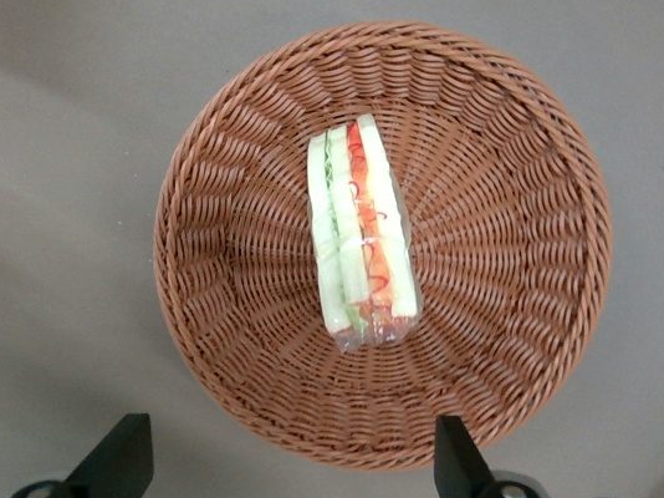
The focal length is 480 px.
1. Farther one, the spot at pixel (609, 247) or the spot at pixel (30, 37)?
The spot at pixel (30, 37)
2. What distance separates the spot at pixel (310, 349) from the camera?
364 millimetres
3. How far back from the lens is the spot at pixel (507, 323)?
350 millimetres
4. Which of the spot at pixel (31, 460) or the spot at pixel (568, 5) is the shorter distance from the camera?
The spot at pixel (568, 5)
5. depth of the spot at pixel (393, 436)
340 millimetres
6. Tell me the distance between the spot at pixel (507, 323) and the spot at pixel (310, 349).
147 millimetres
